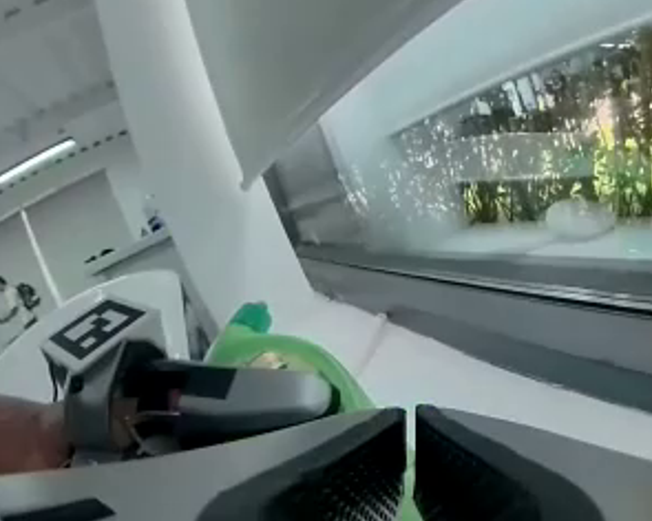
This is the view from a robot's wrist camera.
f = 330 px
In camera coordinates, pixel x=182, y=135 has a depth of 27.5 in.
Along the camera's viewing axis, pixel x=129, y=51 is 25.2 in out.
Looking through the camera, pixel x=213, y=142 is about 27.9 in away.
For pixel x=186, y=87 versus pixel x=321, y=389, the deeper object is pixel x=186, y=87.
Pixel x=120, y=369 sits 7.2 in from the camera.
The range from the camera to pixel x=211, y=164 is 28.3 in.
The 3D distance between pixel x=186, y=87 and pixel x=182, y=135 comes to 4.2 in.
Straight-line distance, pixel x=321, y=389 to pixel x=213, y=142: 26.5 in.
